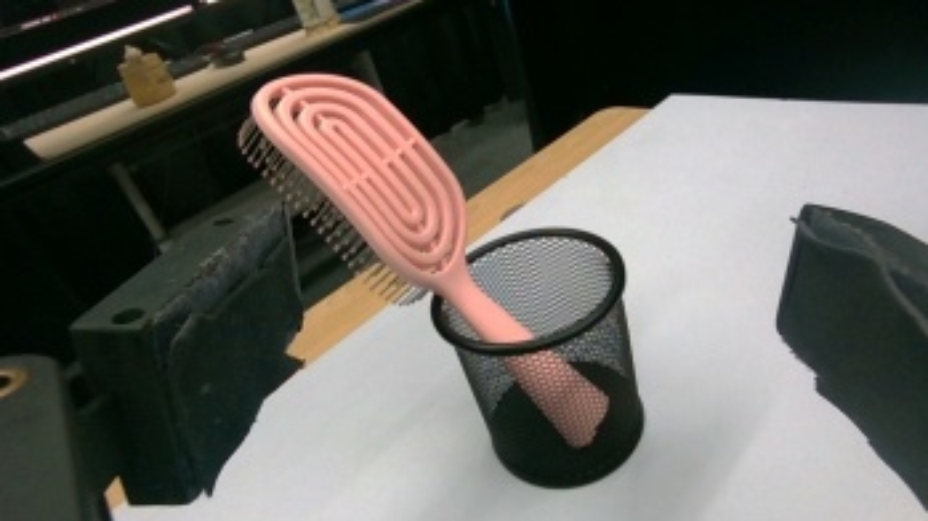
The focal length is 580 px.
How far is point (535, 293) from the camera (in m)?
0.317
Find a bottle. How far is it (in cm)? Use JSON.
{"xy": [150, 83], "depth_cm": 108.3}
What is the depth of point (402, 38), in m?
2.296
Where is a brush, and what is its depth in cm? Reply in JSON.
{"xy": [360, 176], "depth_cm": 24.8}
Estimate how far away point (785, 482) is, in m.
0.257
